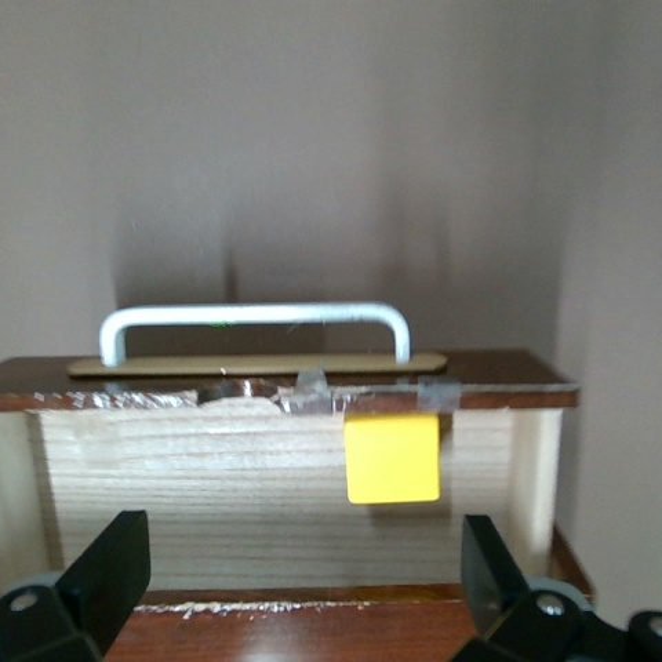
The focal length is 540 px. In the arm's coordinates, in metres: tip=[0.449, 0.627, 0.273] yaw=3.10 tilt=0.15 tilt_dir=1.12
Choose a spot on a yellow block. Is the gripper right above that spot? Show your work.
Yellow block: at (392, 448)
Where the gripper would land: (332, 408)
Gap right in the picture: about 0.029 m
Gap up in the picture: about -0.032 m
Picture right, in the arm's axes = (cos(yaw), sin(yaw)) = (cos(3.10), sin(3.10)) = (-0.999, 0.042)
Picture up, in the arm's axes = (-sin(yaw), cos(yaw)) = (-0.042, -0.999)
Move = gap right * picture right + gap up * picture up = 0.029 * (-0.999, 0.042) + (-0.032) * (-0.042, -0.999) = (-0.028, 0.033) m
New position = tip + move = (0.449, 0.627) + (-0.028, 0.033) = (0.421, 0.660) m
Distance to move = sqrt((-0.028)^2 + 0.033^2) = 0.043 m
Lined up (within 0.02 m)? 0.043 >= 0.02, so no
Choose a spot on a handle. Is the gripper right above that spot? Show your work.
Handle: at (344, 311)
Where the gripper would land: (332, 408)
Gap right in the picture: about 0.004 m
Gap up in the picture: about 0.040 m
Picture right, in the arm's axes = (cos(yaw), sin(yaw)) = (cos(3.10), sin(3.10)) = (-0.999, 0.042)
Picture up, in the arm's axes = (-sin(yaw), cos(yaw)) = (-0.042, -0.999)
Move = gap right * picture right + gap up * picture up = 0.004 * (-0.999, 0.042) + 0.040 * (-0.042, -0.999) = (-0.006, -0.040) m
New position = tip + move = (0.449, 0.627) + (-0.006, -0.040) = (0.443, 0.587) m
Distance to move = sqrt((-0.006)^2 + (-0.040)^2) = 0.040 m
Lined up (within 0.02 m)? 0.040 >= 0.02, so no
